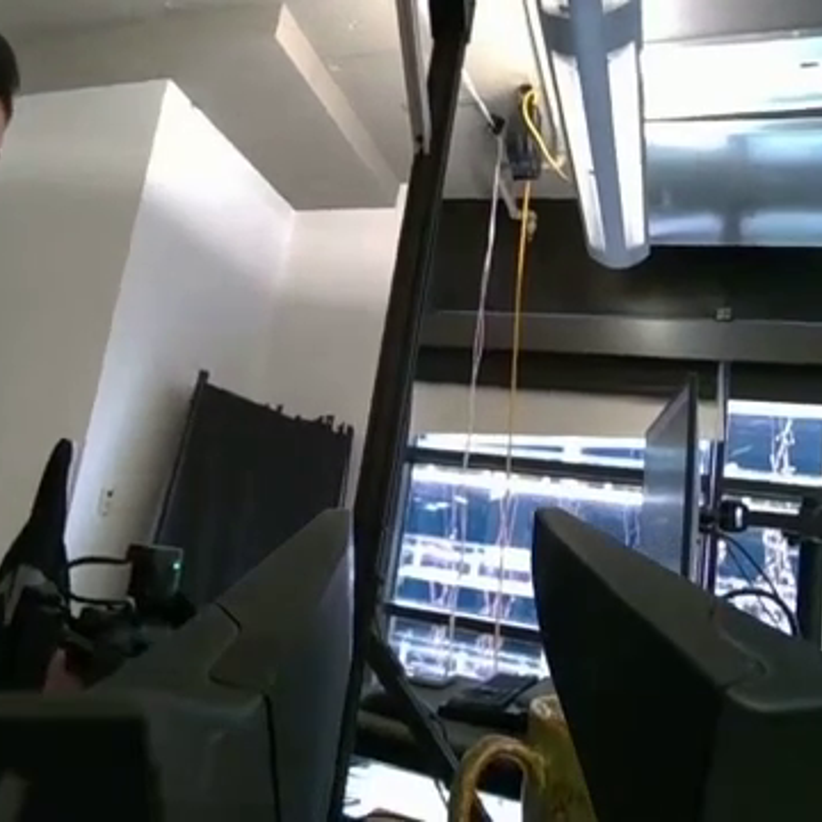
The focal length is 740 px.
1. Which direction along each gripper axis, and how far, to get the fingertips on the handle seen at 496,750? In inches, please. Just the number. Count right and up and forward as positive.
[1.6, -8.3, 6.7]
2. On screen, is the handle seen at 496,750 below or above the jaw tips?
Below
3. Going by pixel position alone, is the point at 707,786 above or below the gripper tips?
Below
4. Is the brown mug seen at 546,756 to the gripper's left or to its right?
right
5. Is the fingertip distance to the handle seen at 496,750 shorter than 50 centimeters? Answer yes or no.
Yes
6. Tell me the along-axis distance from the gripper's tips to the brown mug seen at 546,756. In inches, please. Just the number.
6.7
